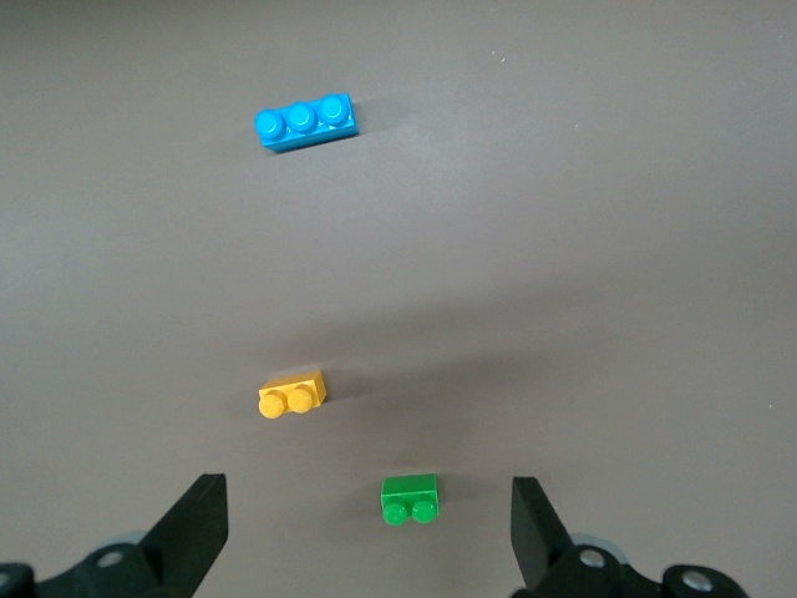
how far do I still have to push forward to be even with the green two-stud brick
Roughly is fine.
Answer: 0.36 meters
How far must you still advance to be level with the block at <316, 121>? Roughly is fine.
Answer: 0.32 meters
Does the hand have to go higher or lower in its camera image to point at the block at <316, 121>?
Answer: Up
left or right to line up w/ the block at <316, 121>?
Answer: Left
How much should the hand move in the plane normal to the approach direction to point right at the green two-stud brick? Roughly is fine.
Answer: Right: 0.02 meters, down: 0.18 meters
